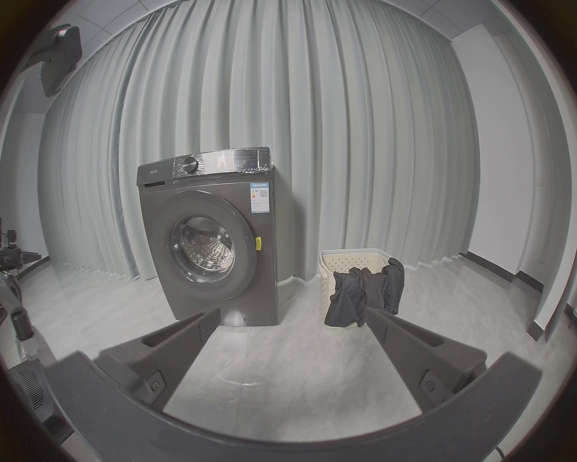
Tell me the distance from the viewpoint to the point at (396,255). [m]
1.164
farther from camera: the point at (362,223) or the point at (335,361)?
point at (362,223)
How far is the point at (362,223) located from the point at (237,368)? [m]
1.117
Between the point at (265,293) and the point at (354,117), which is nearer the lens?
point at (265,293)
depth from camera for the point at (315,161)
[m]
0.949
